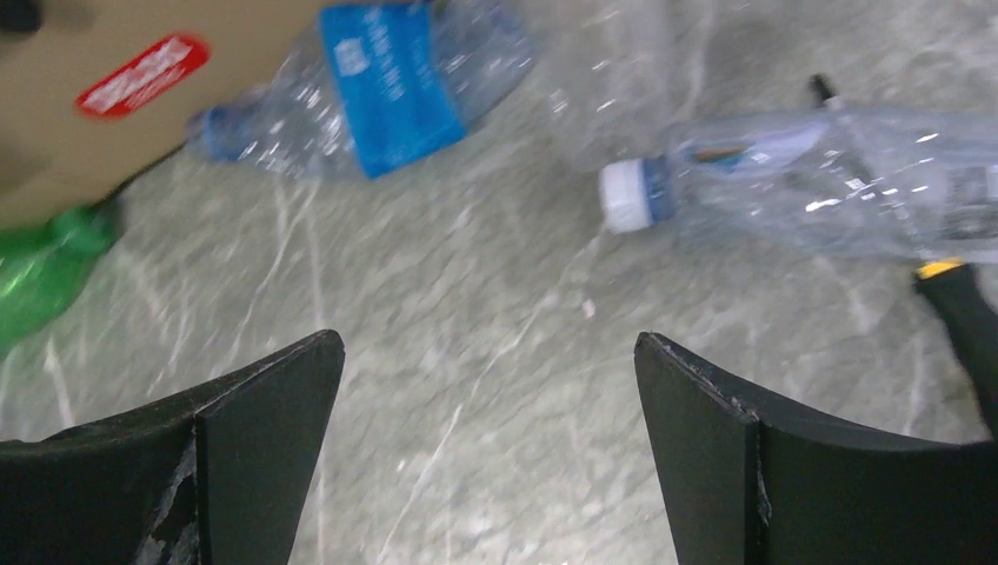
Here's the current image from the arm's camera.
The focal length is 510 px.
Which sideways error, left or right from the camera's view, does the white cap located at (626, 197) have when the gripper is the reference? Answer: right
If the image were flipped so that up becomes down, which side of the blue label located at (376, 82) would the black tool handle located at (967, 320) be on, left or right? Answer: right
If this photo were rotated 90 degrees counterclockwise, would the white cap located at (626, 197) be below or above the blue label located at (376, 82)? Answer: above
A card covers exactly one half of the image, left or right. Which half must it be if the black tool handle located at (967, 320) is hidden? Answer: right
